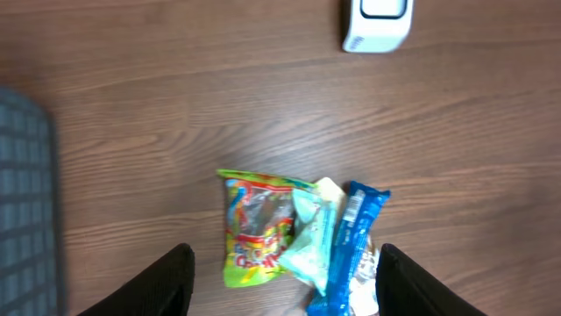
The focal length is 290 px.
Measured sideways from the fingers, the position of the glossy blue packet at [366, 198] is 11.8 centimeters to the right.
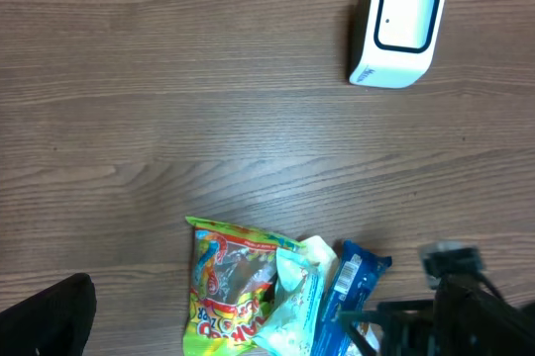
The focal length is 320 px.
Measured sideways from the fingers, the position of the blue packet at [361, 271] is 11.5 centimeters to the right.
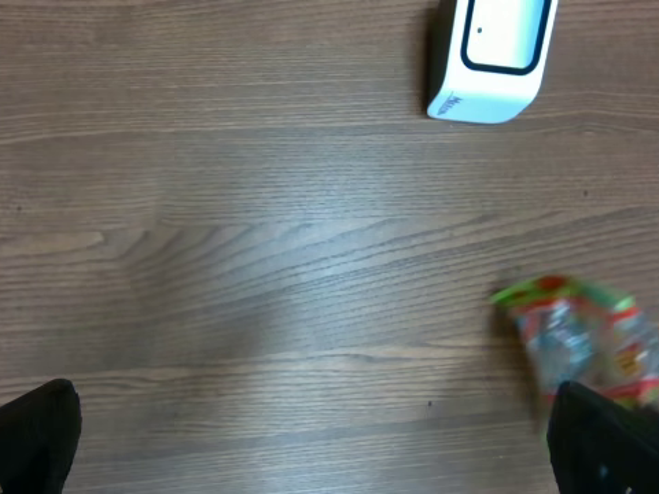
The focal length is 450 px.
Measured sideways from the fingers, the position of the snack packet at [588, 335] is 22.2 centimeters to the right.
